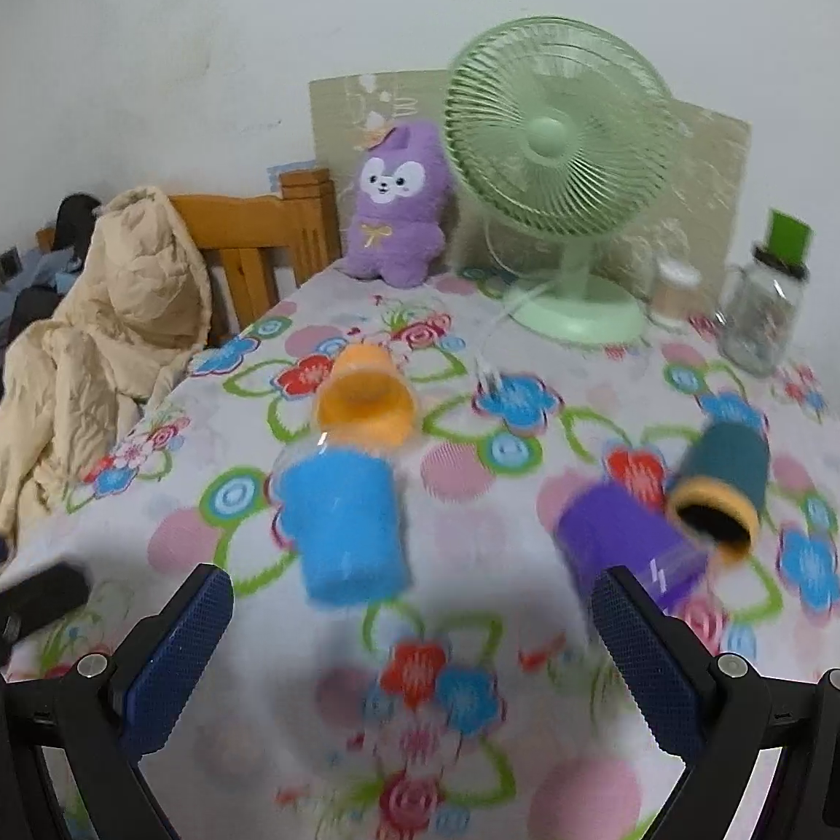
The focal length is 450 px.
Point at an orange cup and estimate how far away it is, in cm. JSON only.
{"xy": [367, 399], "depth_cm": 34.6}
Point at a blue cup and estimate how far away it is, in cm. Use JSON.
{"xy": [345, 527], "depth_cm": 21.9}
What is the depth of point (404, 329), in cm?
46.5
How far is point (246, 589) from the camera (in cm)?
24.9
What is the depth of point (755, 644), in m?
0.194
